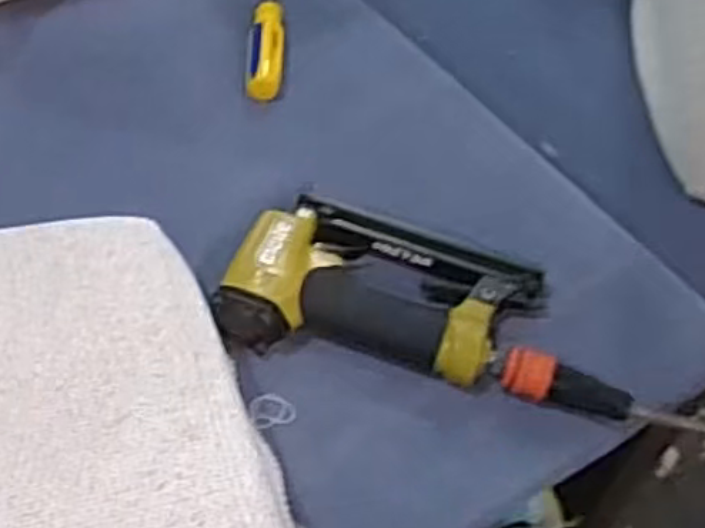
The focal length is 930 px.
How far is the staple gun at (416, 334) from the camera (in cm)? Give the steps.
Endpoints: (214, 318), (634, 400)
Actual size ≈ 28.7 cm
Size in the image = √((634 - 214)² + (400 - 318)²) = 428 px
Depth = focal length · actual size / size in the image = 930 · 28.7 / 428 = 62.4 cm
